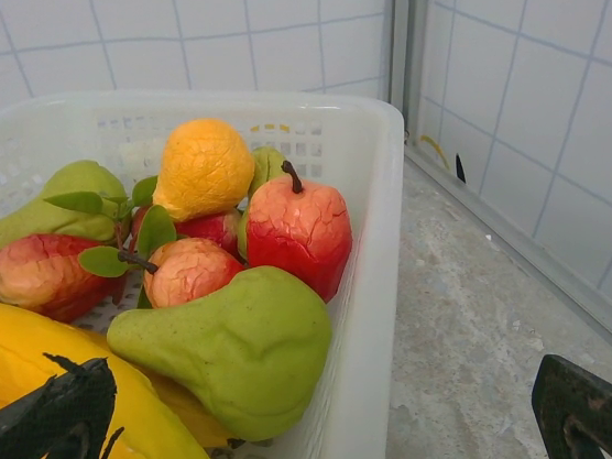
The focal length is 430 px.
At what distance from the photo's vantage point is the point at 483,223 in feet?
1.187

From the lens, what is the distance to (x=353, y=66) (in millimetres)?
496

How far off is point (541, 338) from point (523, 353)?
1.8cm

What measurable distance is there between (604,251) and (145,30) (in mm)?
441

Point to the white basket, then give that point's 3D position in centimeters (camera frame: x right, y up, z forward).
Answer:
(367, 135), at (3.7, 5.7, 25.9)

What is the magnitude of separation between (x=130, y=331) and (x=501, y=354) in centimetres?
19.1

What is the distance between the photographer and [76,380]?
0.083 metres

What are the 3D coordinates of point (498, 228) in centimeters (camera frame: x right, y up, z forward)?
(16.1, 0.1, 35.7)

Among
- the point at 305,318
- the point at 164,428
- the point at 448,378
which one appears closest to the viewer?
the point at 164,428

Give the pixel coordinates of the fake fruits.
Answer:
(233,345)

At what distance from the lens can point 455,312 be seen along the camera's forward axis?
26.2 cm

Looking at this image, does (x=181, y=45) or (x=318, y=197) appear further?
(x=181, y=45)

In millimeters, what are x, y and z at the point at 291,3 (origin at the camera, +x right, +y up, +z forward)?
(-15, 232, 438)

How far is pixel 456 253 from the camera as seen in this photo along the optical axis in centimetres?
30.5

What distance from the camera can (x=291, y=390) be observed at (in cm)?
15.7

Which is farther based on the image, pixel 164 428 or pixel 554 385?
pixel 164 428

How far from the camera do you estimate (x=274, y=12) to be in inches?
17.23

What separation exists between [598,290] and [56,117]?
1.372 feet

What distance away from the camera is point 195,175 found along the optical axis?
0.230 meters
